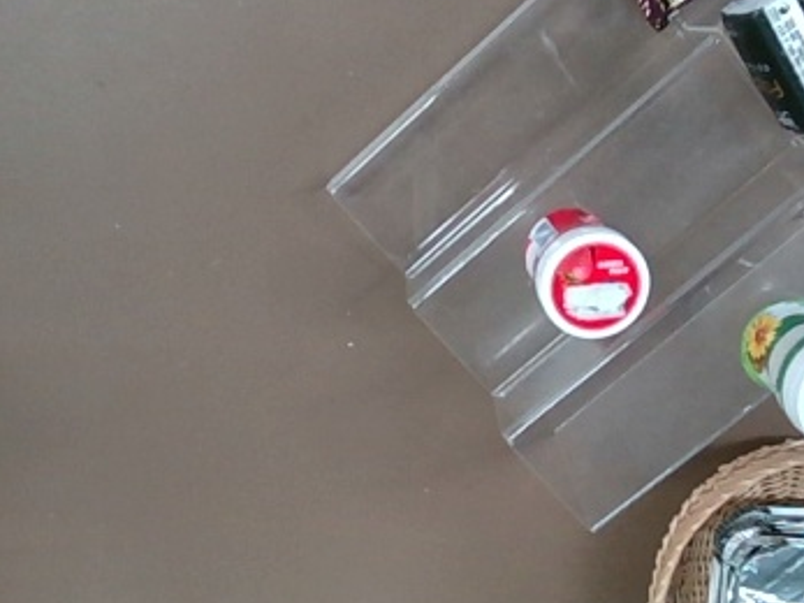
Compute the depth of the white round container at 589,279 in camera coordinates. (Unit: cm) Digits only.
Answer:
39.6
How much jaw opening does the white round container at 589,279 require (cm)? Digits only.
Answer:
4.6
